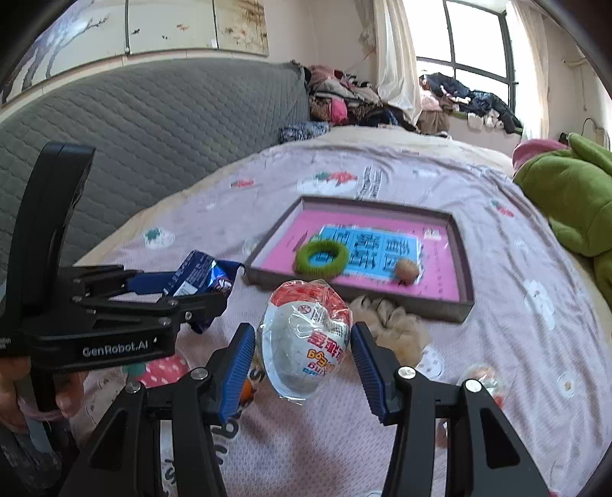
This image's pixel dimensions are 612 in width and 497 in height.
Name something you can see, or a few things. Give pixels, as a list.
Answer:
- cream scrunchie (393, 320)

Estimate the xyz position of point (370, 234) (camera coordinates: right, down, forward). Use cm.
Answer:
(11.3, -5.6, 38.6)

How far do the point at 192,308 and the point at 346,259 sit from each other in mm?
230

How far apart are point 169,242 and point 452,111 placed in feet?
9.42

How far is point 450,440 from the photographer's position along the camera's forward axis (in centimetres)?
5.4

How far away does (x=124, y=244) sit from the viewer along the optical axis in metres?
0.39

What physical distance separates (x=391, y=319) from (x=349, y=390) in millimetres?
84

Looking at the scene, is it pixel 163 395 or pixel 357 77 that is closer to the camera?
pixel 163 395

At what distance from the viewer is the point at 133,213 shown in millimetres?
588

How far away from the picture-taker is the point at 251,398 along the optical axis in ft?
0.63

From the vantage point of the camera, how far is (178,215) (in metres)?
0.52

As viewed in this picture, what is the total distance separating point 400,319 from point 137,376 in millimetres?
305

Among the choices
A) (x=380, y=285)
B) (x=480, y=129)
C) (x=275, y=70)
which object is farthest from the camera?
(x=480, y=129)

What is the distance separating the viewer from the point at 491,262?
0.30 metres

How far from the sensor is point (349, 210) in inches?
17.49

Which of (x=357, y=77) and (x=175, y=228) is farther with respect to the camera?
(x=357, y=77)

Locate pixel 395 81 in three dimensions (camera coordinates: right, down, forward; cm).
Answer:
(90.9, -185.2, 164.9)

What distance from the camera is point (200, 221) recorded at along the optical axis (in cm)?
48.4
